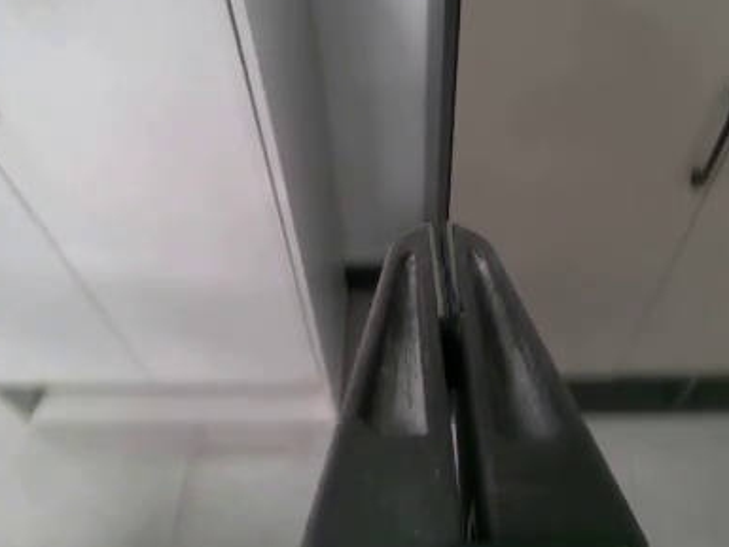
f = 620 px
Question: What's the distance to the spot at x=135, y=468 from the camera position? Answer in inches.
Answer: around 40.5 in

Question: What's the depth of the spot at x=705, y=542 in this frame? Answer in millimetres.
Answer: around 947 mm

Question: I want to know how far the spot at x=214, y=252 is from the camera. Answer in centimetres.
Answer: around 75.9 cm

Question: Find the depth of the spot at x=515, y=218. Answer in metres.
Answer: around 0.715 m

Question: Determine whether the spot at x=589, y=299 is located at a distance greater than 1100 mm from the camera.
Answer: no

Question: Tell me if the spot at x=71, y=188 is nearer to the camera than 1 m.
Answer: yes

